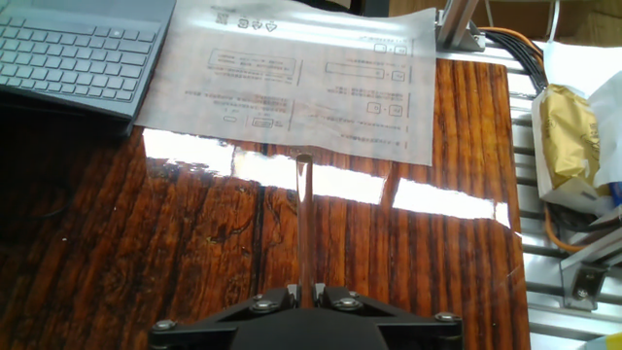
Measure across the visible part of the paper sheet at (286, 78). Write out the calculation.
Real size ≈ 34.4 cm
Opposite edges: (156, 70), (433, 87)
Size in pixels = √((433 - 156)² + (87 - 70)²) = 278 px
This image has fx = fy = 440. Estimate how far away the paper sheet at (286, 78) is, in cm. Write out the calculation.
Distance from the camera = focal length · real size / size in pixels = 440 · 34.4 / 278 = 54.4 cm
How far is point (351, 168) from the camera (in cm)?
48.9
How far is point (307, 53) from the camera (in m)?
0.565
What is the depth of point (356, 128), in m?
0.513
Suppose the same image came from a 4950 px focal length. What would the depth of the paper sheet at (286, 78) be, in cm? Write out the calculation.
Distance from the camera = focal length · real size / size in pixels = 4950 · 34.4 / 278 = 612.5 cm
